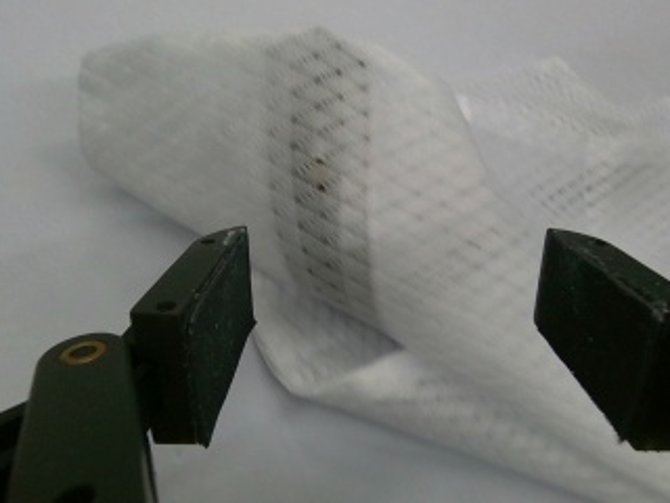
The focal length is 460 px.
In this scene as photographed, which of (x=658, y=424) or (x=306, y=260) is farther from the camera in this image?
(x=306, y=260)

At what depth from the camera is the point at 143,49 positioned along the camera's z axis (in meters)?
0.161

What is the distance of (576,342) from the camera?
0.092m

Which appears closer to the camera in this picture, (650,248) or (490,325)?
(490,325)

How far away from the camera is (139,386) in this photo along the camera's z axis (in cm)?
6.6

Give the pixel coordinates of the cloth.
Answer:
(377, 177)

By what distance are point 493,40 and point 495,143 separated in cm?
7.4

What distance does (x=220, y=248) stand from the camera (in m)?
0.089

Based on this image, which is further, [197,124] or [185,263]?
[197,124]

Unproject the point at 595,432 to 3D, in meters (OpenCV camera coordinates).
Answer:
(0.096, 0.066, 0.162)

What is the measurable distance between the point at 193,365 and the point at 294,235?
9.0cm

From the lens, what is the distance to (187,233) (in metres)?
0.152

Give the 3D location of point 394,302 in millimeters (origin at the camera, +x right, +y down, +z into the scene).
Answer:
(21, 18, 158)

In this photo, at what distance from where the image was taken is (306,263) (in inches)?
6.23

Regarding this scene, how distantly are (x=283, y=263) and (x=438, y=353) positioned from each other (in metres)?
0.062

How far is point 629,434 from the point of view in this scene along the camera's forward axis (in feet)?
0.250

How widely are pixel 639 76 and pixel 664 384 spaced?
279mm

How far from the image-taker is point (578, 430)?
0.161m
